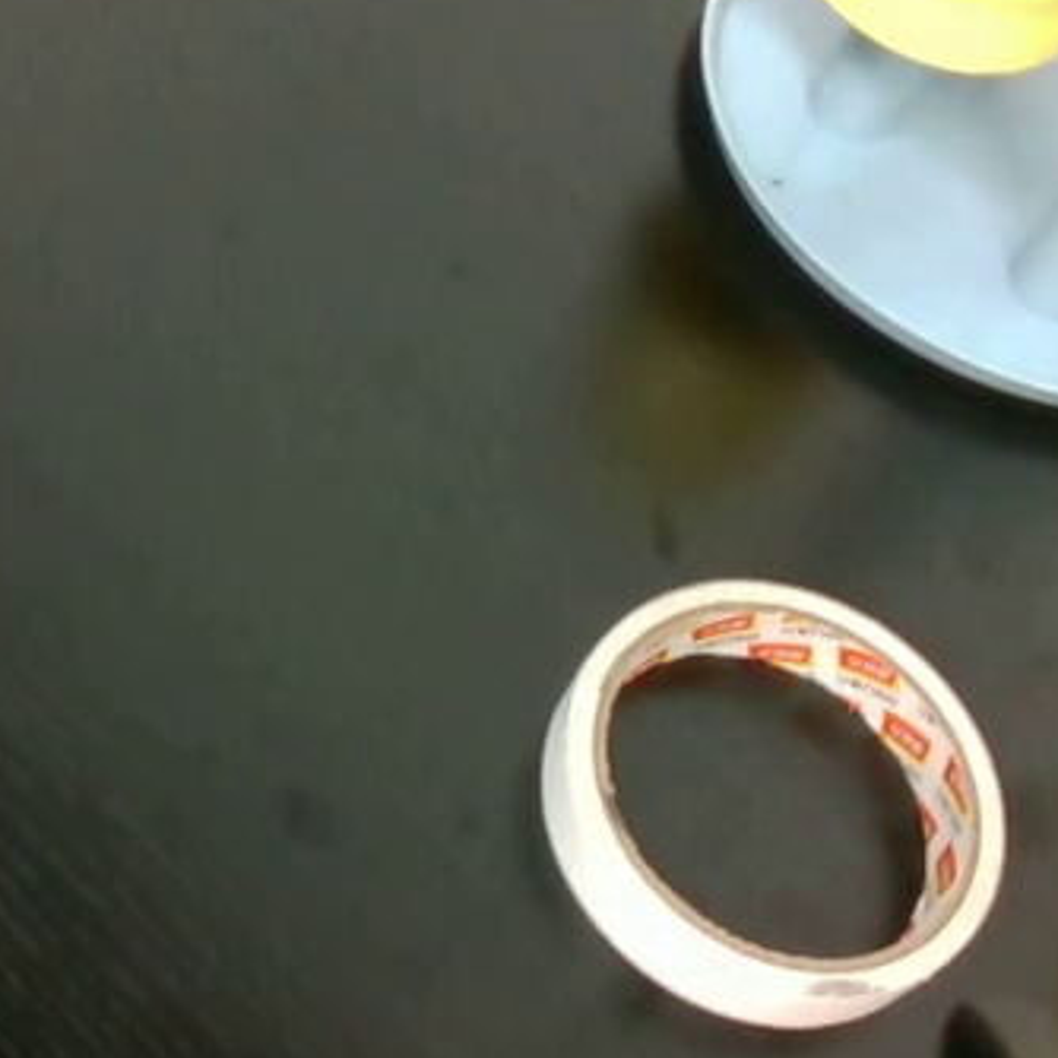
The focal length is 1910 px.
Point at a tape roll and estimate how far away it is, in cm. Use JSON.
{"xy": [793, 631], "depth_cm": 39.8}
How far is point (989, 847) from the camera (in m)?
0.374
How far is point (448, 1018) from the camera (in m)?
0.355
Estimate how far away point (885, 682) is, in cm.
39.5
